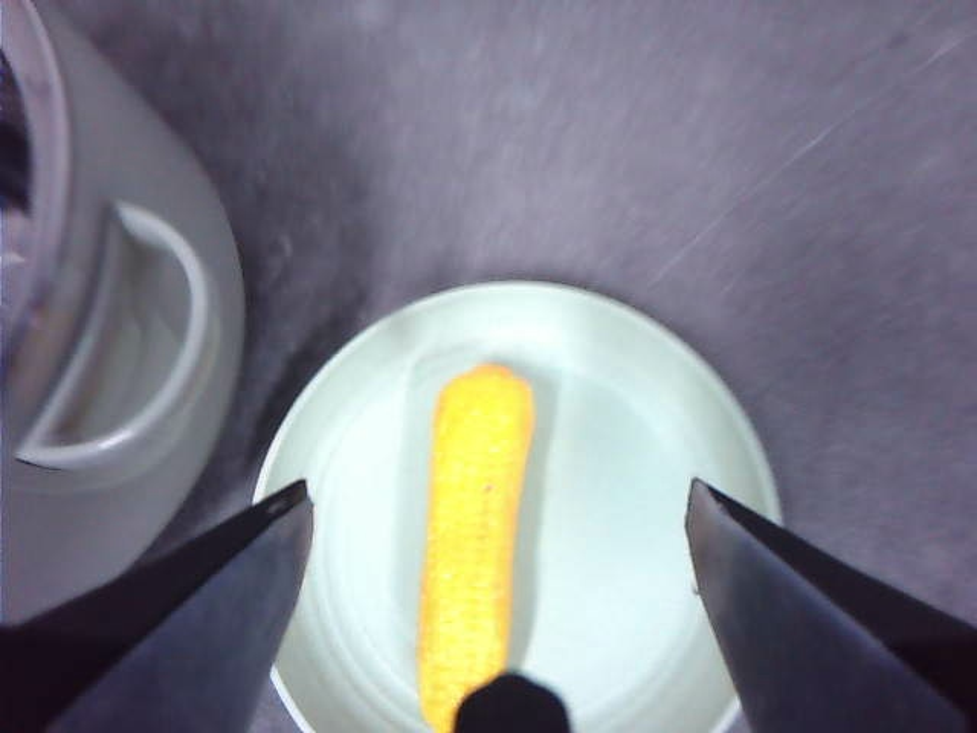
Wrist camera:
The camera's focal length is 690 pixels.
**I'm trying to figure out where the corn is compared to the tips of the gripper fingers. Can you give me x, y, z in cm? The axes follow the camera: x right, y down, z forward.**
-0.6, -0.5, 12.2

